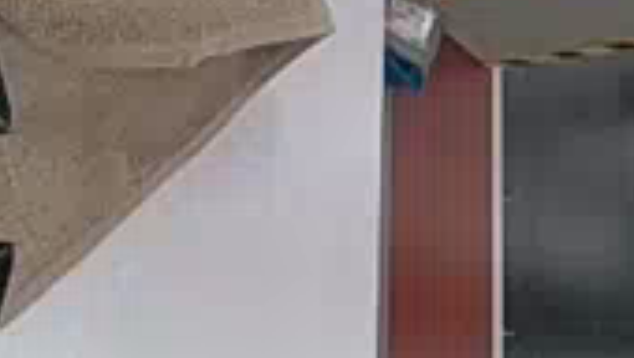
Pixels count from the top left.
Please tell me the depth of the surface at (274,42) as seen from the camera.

Approx. 35.6 centimetres.

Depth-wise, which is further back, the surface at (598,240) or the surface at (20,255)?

The surface at (598,240).

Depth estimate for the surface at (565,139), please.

Approx. 405.0 centimetres.

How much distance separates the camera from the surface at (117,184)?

Approx. 32.7 centimetres.

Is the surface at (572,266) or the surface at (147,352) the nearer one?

The surface at (147,352).

